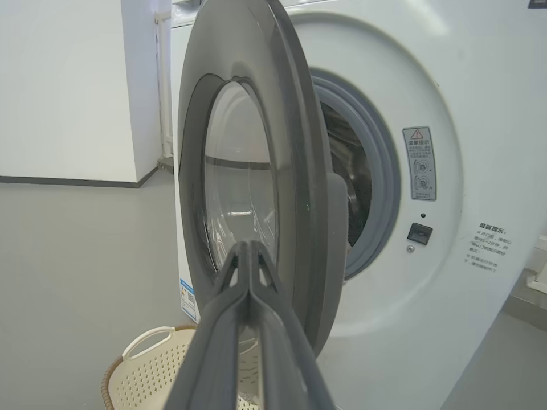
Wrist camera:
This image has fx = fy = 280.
Given the point at 152,102 and the washing machine at 473,85, return the one farther from the camera. Tell me briefly.
The point at 152,102 is deeper.
Given the point at 476,387 and the point at 450,338, return the one farther from the camera. Tell me briefly.
The point at 476,387 is deeper.
Given the point at 356,101 and the point at 405,37, return the one farther from the camera. Tell me briefly.
The point at 356,101 is deeper.
From this vantage point, how far off is the point at 437,197? Tell me briefly.
12.1 inches, roughly.
From where this photo was taken, how far away is the point at 378,224? Tell me briefly.
About 14.0 inches.
What's the spatial distance between the washing machine at 473,85 and the point at 356,101? Tell me briefly.
About 4.3 inches, straight-line.
